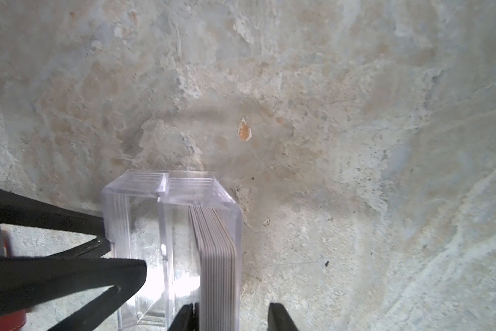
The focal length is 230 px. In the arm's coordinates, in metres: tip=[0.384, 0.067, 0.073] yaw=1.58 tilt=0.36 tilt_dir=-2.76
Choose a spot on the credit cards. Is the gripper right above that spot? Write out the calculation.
Credit cards: pixel (218, 267)
Going straight down, the gripper lands at: (228, 319)
Offset right in the image ≈ -0.002 m
Offset up in the image ≈ 0.026 m
Image right, in the arm's axes = (cos(yaw), sin(yaw)) = (cos(1.58), sin(1.58)) = (-0.009, 1.000)
Image up, in the arm's axes = (-sin(yaw), cos(yaw)) = (-1.000, -0.009)
Move = offset right × image right + offset up × image up = -0.002 × (-0.009, 1.000) + 0.026 × (-1.000, -0.009) = (-0.026, -0.002) m
Goal = tip + move = (0.384, 0.067) + (-0.026, -0.002) = (0.358, 0.065) m
Distance to move = √((-0.026)² + (-0.002)²) = 0.026 m
Lined up (within 0.02 m)? 0.026 ≥ 0.02, so no
